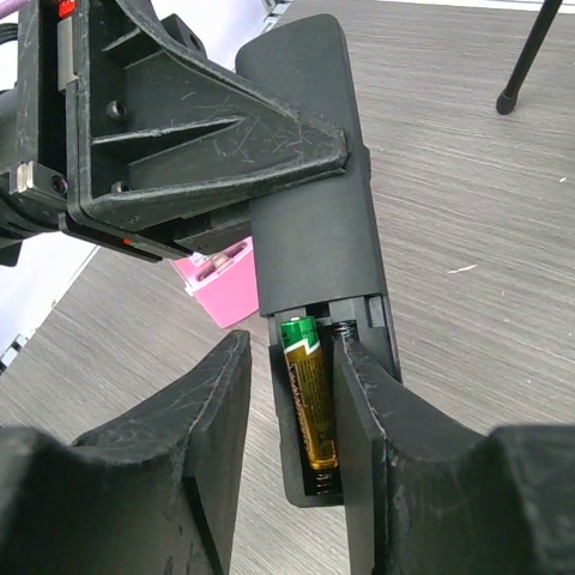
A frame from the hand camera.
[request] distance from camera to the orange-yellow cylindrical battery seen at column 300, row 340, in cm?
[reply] 14.9 centimeters
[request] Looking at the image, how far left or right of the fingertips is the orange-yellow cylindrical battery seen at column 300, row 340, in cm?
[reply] right 0.3 centimeters
